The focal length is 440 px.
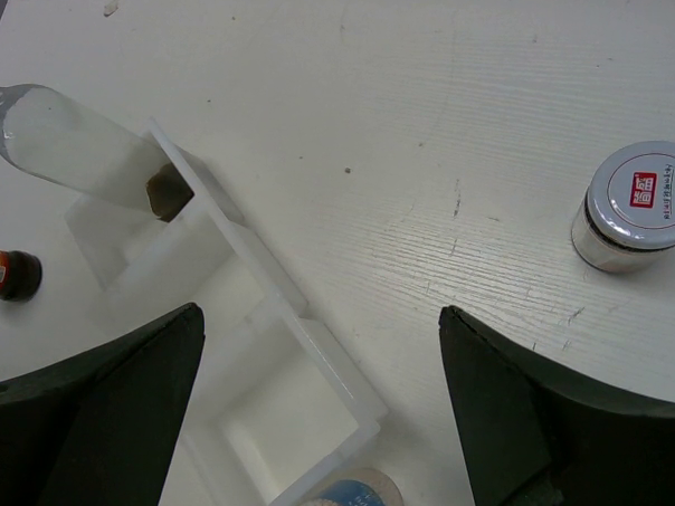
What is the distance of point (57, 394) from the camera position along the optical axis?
0.07 meters

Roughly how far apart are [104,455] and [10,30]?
2.930 ft

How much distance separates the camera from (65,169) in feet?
1.14

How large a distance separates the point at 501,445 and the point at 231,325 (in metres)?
0.37

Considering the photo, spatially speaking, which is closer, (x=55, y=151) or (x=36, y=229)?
(x=55, y=151)

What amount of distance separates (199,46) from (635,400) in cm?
58.9

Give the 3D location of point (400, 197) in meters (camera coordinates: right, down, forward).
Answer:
(0.058, -0.051, 0.402)

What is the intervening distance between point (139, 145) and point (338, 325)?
9.83 inches

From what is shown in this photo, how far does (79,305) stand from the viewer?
53.1cm

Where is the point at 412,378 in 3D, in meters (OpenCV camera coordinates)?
(0.063, 0.105, 0.364)

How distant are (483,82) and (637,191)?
7.63 inches

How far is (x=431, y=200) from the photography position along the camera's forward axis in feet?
1.28

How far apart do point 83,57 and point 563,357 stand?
713 mm

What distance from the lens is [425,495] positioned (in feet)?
1.12

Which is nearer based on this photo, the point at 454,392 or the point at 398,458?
the point at 454,392

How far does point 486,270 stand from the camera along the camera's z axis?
35.9 centimetres

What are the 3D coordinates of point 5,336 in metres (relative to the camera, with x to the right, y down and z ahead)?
(-0.440, 0.111, 0.572)

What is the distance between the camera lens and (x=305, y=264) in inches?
16.70

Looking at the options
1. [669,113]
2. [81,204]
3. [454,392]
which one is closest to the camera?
[454,392]

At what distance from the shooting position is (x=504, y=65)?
39.0 centimetres

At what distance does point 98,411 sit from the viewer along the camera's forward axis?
85 millimetres

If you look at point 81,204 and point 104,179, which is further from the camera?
point 81,204

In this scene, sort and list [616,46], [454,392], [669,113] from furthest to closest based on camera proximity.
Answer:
[616,46] → [669,113] → [454,392]
